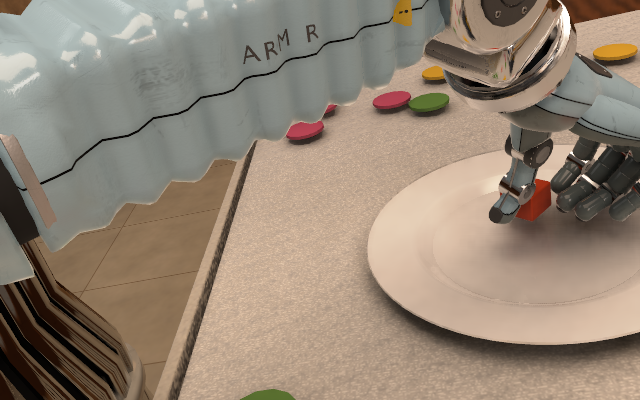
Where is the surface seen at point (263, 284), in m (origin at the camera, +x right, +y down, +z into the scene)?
(-0.047, 0.070, 0.504)

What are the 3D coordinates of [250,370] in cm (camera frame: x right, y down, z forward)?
(-4.8, 11.8, 41.7)

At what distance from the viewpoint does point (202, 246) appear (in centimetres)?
214.5

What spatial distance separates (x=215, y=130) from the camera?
0.190 metres

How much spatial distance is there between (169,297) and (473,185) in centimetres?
153.6

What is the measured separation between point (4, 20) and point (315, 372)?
0.972 feet

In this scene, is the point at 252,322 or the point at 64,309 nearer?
the point at 252,322

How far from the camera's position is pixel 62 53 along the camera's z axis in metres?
0.157

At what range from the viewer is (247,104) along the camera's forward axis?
19.3 centimetres

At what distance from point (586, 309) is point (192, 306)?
292mm

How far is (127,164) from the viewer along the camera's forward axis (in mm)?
175

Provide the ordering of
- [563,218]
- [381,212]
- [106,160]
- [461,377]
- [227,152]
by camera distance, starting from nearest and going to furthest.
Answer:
[106,160], [227,152], [461,377], [563,218], [381,212]

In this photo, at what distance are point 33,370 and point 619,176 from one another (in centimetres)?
53.8

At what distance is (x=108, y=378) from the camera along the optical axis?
665 mm

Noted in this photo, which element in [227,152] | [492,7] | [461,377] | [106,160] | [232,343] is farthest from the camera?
[232,343]

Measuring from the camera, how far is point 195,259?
81.81 inches

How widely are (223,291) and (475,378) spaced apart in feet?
0.748

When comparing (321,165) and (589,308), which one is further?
(321,165)

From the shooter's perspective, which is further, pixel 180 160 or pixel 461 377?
pixel 461 377

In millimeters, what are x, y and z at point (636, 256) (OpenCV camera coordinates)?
(220, 39, 420)

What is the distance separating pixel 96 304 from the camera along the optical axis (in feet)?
6.474

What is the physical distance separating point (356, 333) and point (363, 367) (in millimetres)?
34

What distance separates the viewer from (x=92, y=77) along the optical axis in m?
0.158
